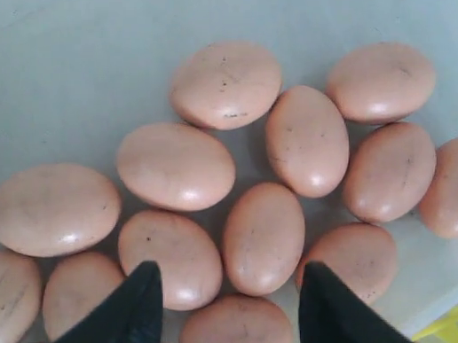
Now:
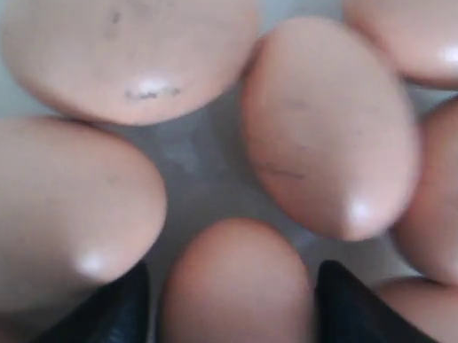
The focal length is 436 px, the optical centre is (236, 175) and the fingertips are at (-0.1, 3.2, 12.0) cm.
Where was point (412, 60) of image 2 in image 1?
[354, 111]
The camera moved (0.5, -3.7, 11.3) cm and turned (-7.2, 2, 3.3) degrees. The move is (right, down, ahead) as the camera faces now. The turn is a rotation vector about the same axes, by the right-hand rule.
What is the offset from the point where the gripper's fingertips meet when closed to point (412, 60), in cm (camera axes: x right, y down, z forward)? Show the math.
Match in image 1: (354, 111)
Lens distortion: small
Without the rotation = (354, 111) rotated by (7.2, -2, -3.3) degrees = (335, 48)
Disparity in x = 335 − 412 = -77 px
Pixels from centre = 335 − 236 = 99 px
Depth = (focal length × move right − pixels from centre × move ahead) ÷ disparity = (436 × 0.5 − 99 × 11.3) ÷ (-77) = (218 − 1118.7) ÷ (-77) = -900.7 ÷ (-77) = 11.7 cm
Right of the camera = (x − centre x) × depth ÷ focal length = (412 − 236) × 11.7 ÷ 436 = 4.7 cm
Down from the camera = (y − centre y) × depth ÷ focal length = (60 − 175) × 11.7 ÷ 436 = -3.1 cm
From the fingertips = (right, down, depth) − fingertips = (4.7, -3.1, 11.7) − (-0.1, 3.2, 12.0) = (4.8, -6.3, -0.3) cm
Between the fingers? no
